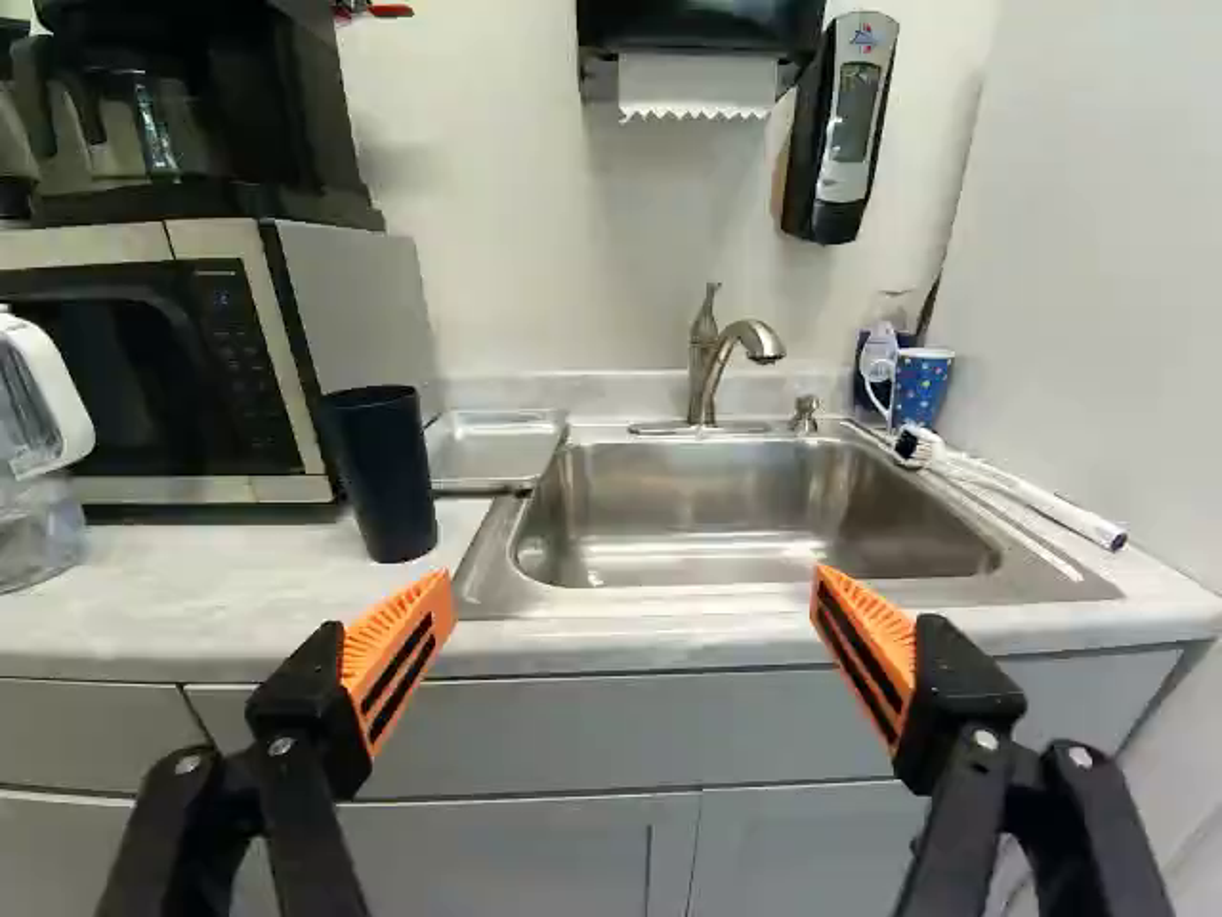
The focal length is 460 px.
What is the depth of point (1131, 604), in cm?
40.0
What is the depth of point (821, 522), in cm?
83.2
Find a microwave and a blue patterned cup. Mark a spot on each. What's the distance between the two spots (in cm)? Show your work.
Microwave: at (205, 335), depth ≈ 44.2 cm
Blue patterned cup: at (919, 373), depth ≈ 74.6 cm
Gap in the image plane ≈ 89.5 cm
Depth gap = 74.6 - 44.2 = 30.4 cm
Distance = √(gap in the image plane² + depth gap²) = √(89.5² + 30.4²) = 94.5 cm
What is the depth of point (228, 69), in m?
0.480
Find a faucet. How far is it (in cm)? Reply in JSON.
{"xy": [760, 342], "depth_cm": 59.6}
